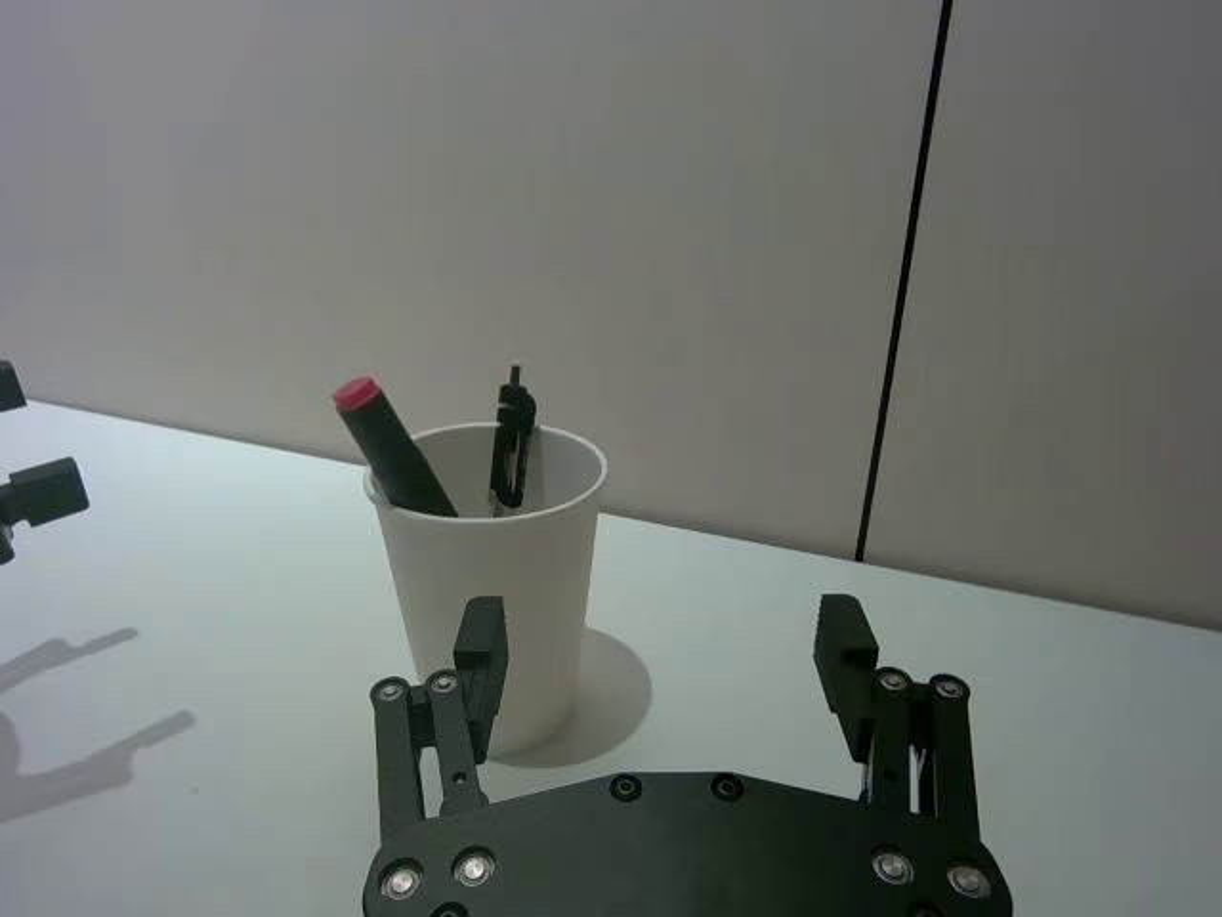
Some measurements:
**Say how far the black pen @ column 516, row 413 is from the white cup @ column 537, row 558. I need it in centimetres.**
7.4cm

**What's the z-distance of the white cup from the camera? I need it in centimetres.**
25.1cm

